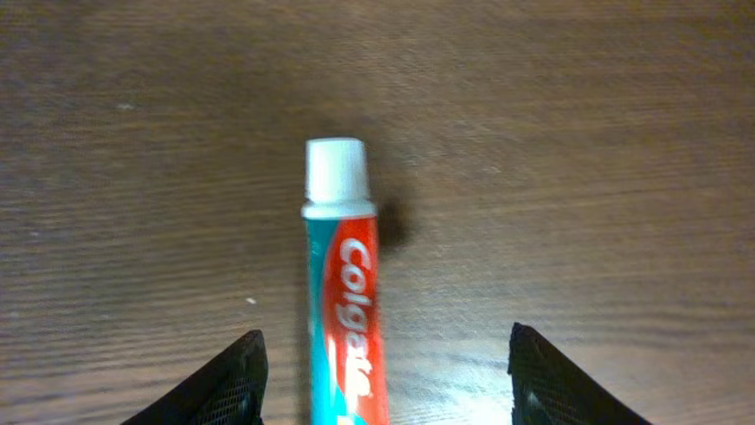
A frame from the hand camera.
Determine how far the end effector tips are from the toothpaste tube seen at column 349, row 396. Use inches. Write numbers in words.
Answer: One inch
